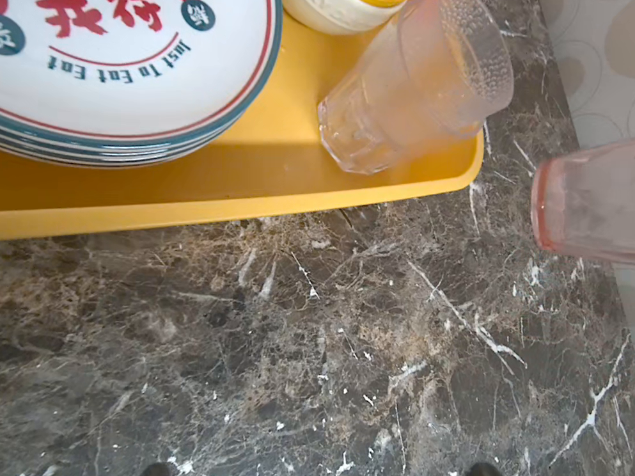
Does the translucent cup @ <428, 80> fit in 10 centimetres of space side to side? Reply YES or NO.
YES.
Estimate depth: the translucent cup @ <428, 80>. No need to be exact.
9 inches.
